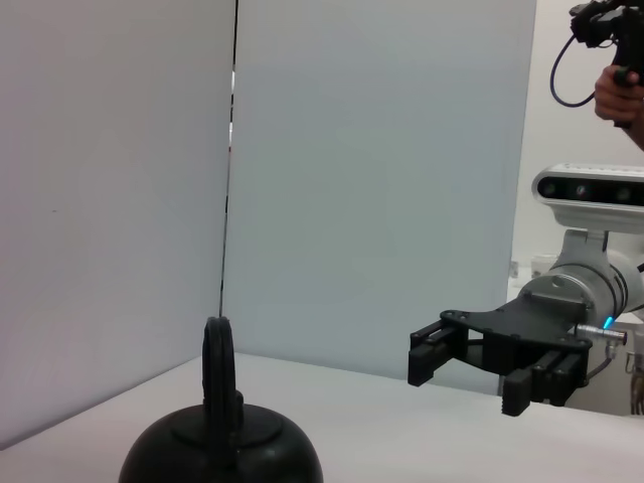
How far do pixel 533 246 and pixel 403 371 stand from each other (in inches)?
57.89

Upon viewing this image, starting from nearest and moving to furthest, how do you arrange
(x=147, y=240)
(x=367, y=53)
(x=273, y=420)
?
(x=273, y=420) < (x=147, y=240) < (x=367, y=53)

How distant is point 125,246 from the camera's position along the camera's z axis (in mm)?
674

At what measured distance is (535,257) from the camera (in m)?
2.093

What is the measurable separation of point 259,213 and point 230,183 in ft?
0.205

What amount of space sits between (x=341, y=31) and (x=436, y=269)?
34.3 centimetres

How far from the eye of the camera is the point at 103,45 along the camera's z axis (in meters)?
0.613

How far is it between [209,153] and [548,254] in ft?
5.232

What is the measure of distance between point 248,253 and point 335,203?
151mm

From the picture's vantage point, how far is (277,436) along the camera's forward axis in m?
0.382

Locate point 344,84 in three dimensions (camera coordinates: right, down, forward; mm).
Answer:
(40, -216, 830)

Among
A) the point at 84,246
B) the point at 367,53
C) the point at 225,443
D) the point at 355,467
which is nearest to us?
the point at 225,443

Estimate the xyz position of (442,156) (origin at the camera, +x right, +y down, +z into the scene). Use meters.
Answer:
(0.163, -0.113, 0.791)

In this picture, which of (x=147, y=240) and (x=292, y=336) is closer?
(x=147, y=240)

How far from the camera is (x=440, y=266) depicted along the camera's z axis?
0.799 meters

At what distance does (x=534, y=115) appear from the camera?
2109 millimetres

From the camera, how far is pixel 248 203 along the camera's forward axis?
0.887m

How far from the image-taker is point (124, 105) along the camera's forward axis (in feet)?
2.141

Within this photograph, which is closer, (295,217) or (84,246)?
(84,246)

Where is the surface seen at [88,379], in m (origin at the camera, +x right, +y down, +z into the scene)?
(-0.235, 0.141, 0.639)

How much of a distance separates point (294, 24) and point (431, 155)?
0.266 m

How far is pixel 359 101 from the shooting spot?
82.4 centimetres

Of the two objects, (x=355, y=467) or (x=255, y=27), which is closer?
(x=355, y=467)
